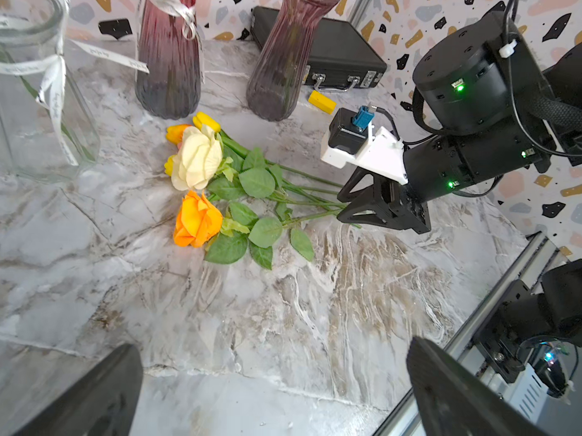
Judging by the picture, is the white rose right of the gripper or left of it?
left
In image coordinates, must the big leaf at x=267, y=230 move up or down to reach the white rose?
up
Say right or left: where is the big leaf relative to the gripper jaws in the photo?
left
